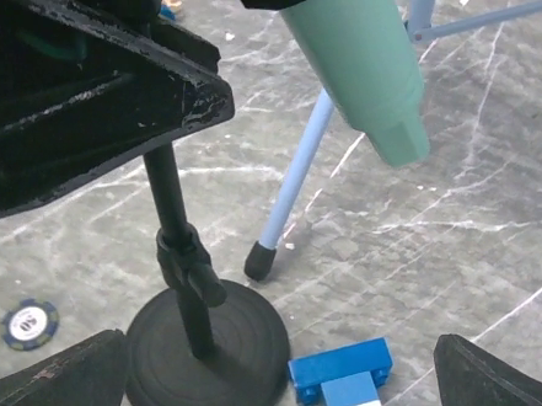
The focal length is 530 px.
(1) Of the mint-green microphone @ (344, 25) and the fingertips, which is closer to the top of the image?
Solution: the mint-green microphone @ (344, 25)
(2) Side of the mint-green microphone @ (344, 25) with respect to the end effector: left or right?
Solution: right
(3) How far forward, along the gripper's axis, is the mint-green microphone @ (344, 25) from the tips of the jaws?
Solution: 7.6 cm
